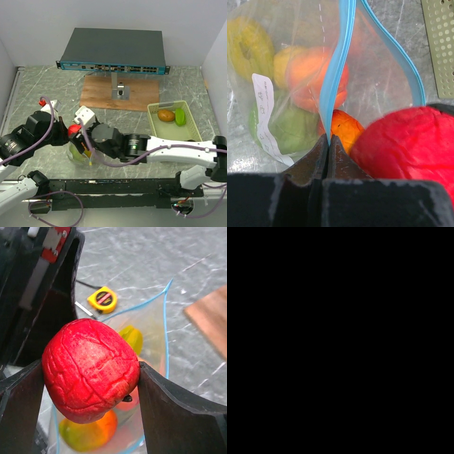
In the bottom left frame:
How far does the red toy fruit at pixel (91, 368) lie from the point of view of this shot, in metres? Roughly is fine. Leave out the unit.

0.11

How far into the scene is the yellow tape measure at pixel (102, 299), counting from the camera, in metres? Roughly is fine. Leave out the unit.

0.46

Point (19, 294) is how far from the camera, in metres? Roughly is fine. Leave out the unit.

0.10

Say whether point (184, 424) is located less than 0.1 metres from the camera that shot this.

Yes.

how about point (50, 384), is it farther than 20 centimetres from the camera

No.

